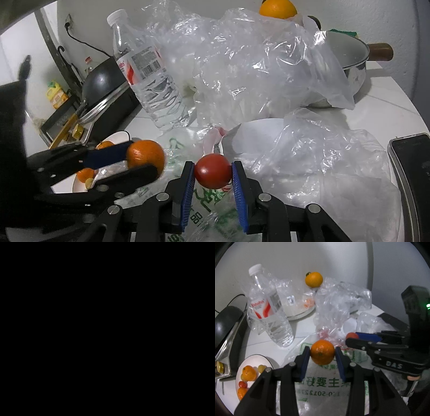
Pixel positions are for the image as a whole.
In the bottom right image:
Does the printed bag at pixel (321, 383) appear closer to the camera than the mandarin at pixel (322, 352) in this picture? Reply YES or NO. NO.
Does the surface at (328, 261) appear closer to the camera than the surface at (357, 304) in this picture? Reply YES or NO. NO.
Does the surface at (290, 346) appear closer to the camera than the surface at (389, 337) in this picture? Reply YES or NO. NO.
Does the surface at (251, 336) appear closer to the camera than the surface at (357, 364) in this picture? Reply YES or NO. NO.
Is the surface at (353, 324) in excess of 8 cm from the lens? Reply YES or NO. YES.
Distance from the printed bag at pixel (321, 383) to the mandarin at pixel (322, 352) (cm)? 8.9 cm or so.
